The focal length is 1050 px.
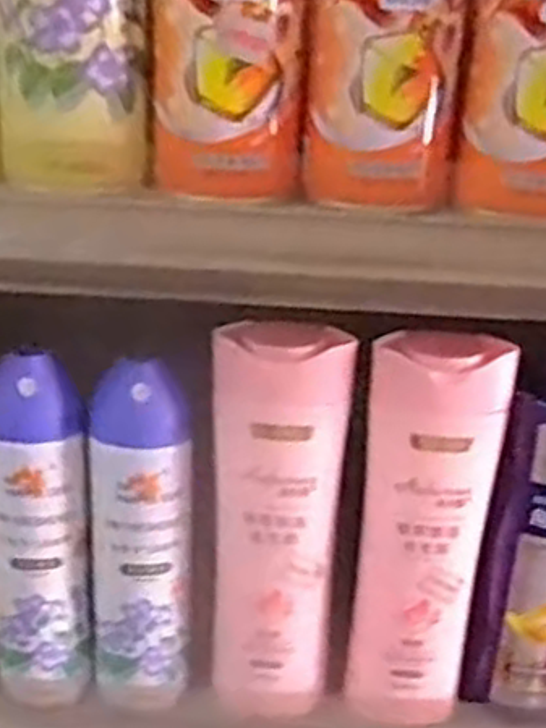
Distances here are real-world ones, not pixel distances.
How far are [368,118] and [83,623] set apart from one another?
29.9 cm

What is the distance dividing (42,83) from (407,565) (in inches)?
11.00

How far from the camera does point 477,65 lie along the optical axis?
0.458m

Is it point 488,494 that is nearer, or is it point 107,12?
point 107,12

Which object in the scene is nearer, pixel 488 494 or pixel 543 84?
pixel 543 84

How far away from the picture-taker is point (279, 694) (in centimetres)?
55.9

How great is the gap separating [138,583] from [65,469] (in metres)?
0.070

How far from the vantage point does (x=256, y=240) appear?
47.6 cm

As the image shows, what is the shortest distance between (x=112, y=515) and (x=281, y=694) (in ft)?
0.459

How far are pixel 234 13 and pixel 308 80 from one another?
0.138 feet

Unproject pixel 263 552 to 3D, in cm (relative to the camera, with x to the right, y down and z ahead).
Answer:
(-0.5, 9.6, 52.5)

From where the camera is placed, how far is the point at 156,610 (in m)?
0.540

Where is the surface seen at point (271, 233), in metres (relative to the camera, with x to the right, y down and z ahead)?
(-0.001, -0.056, 0.474)

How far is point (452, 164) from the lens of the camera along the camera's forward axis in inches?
18.46

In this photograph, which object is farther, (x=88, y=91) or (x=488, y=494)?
(x=488, y=494)

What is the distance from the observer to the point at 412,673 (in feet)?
1.804

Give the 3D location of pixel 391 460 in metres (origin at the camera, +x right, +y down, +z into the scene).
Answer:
(0.057, 0.047, 0.508)

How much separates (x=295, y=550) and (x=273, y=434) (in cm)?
6.3

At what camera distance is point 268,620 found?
53.7 centimetres

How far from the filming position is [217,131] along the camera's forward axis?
17.81 inches

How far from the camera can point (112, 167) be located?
46.1cm
